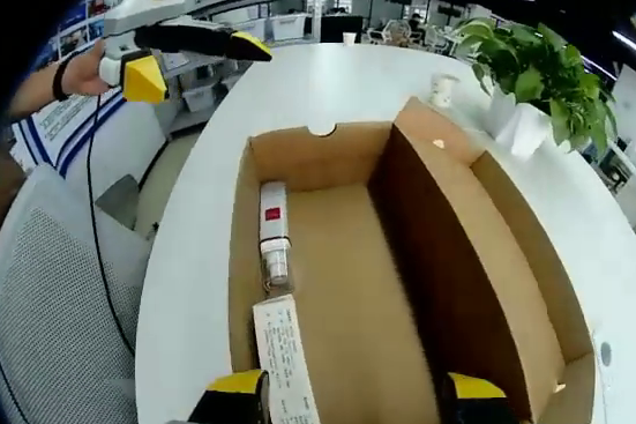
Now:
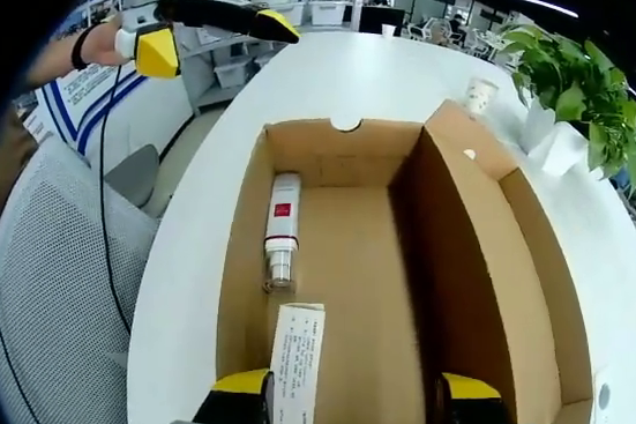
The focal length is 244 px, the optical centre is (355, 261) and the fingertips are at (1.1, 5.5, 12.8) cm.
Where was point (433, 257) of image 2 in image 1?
[418, 242]
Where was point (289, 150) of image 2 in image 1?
[272, 159]
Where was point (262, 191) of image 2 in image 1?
[252, 198]
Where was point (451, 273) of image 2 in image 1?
[438, 253]
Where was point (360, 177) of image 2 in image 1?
[340, 177]
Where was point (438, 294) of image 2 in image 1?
[427, 275]
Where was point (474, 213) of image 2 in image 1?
[453, 198]
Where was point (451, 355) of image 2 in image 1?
[448, 333]
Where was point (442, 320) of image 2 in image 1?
[435, 299]
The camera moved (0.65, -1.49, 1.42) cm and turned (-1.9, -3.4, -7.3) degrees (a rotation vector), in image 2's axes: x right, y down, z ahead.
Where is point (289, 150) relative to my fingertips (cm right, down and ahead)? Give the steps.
Same point in image 1: (272, 159)
Lens distortion: too large to triangulate
Depth by eye: about 21.5 cm
Right of the camera: about -6.5 cm
Down from the camera: about -10.8 cm
Offset = (right, down, depth) - fingertips = (-6.5, -10.8, 21.5) - (1.1, 5.5, 12.8) = (-7.6, -16.3, 8.7) cm
Would the fingertips close on that exact spot? no
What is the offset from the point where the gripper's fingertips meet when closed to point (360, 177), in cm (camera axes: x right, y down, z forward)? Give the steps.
Same point in image 1: (340, 177)
Lens distortion: small
Corrected for the turn = (340, 177) rotated by (1.9, 3.4, 7.3) degrees = (366, 168)
Disparity in y = 168 - 177 = -9 px, too small to triangulate
Depth by eye: about 25.4 cm
Right of the camera: about 0.6 cm
Down from the camera: about -9.1 cm
Offset = (right, down, depth) - fingertips = (0.6, -9.1, 25.4) - (1.1, 5.5, 12.8) = (-0.5, -14.6, 12.6) cm
Would the fingertips close on that exact spot? no
